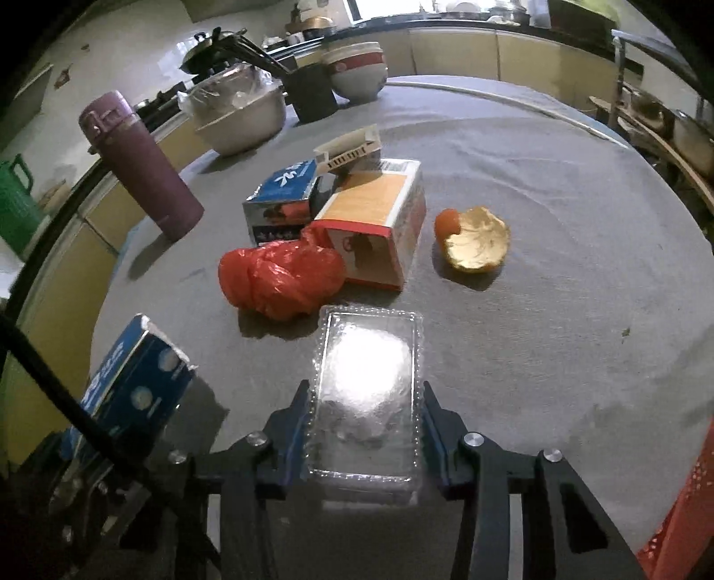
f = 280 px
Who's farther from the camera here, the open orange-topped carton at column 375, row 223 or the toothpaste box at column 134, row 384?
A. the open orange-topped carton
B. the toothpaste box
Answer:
A. the open orange-topped carton
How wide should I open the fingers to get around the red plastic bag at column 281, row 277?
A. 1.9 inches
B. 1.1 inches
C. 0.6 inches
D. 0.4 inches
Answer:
A. 1.9 inches
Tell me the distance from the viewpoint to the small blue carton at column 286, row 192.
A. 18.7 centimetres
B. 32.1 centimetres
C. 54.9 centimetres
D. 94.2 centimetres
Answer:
A. 18.7 centimetres
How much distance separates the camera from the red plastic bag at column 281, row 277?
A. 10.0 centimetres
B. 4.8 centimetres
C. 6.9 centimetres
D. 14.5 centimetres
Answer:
D. 14.5 centimetres
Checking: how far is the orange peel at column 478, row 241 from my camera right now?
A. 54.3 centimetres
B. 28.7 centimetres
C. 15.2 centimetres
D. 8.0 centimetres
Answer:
C. 15.2 centimetres
